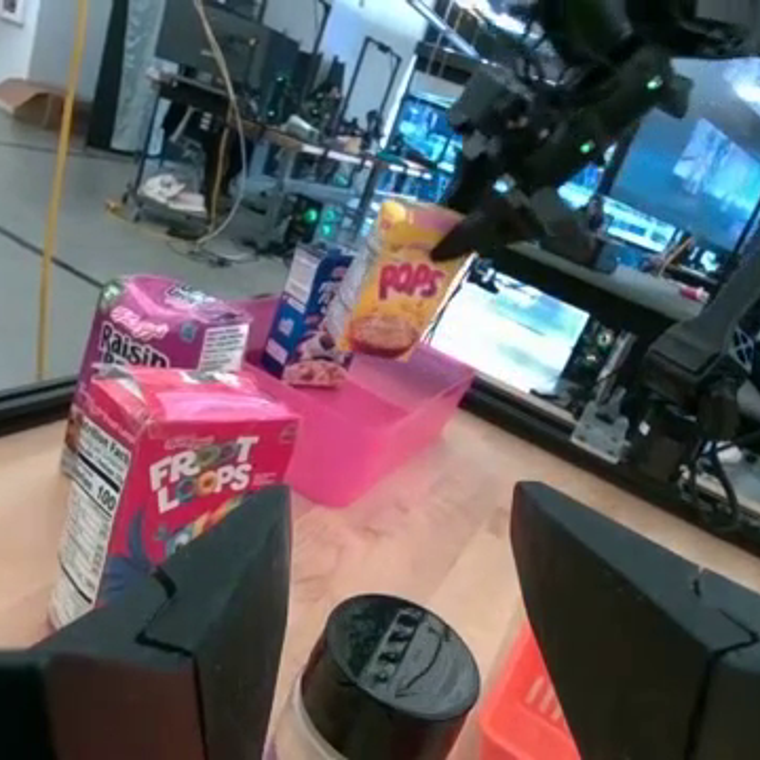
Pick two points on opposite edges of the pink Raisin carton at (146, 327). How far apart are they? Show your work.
True size ≈ 7.9 cm
Edges: (92, 335), (245, 314)
Size in the image = √((245 - 92)² + (335 - 314)²) = 154 px
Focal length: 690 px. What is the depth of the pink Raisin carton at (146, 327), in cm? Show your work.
Distance = focal length · true size / size in the image = 690 · 7.9 / 154 = 35.4 cm
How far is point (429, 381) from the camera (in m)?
0.65
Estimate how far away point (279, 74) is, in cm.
434.5
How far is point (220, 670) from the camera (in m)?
0.07
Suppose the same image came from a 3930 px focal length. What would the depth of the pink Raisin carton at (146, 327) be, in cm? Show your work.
Distance = focal length · true size / size in the image = 3930 · 7.9 / 154 = 201.6 cm
